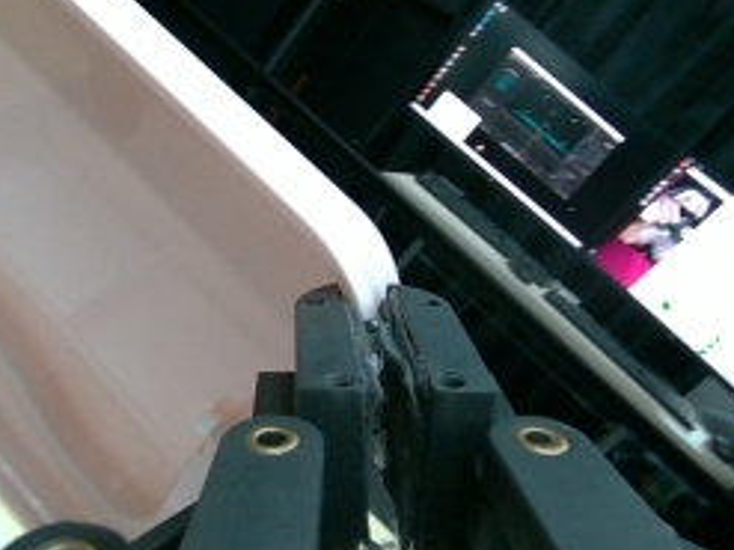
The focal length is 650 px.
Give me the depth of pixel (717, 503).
5.1 feet
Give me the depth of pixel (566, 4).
6.4 feet
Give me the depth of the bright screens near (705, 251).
5.9 feet
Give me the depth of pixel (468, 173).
6.6 feet
